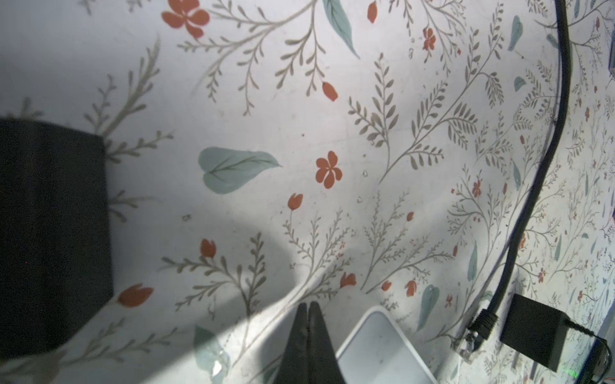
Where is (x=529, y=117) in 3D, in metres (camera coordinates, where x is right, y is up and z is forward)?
(0.214, 0.067, 0.208)

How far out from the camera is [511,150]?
7.78 inches

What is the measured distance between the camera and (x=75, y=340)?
0.07m

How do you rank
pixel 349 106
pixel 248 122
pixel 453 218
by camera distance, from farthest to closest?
pixel 453 218 > pixel 349 106 > pixel 248 122

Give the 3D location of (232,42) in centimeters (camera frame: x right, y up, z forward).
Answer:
(-3.0, 5.6, 8.7)

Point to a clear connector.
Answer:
[469,342]

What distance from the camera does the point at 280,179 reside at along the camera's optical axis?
10.0 centimetres

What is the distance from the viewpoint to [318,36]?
0.10 m

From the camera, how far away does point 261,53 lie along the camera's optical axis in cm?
9.2

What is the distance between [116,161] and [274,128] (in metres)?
0.06

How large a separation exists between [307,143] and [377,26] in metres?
0.07

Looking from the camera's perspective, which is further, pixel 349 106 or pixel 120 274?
pixel 349 106

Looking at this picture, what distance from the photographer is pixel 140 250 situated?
78 millimetres

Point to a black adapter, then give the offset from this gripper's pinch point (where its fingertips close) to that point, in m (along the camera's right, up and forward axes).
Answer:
(532,332), offset (0.210, -0.072, 0.107)

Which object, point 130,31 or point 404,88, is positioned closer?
point 130,31

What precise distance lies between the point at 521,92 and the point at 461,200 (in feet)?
0.40

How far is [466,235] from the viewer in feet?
0.57

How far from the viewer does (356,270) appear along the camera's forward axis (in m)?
0.12

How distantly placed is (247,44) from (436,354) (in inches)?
9.04

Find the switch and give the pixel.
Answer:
(376, 349)
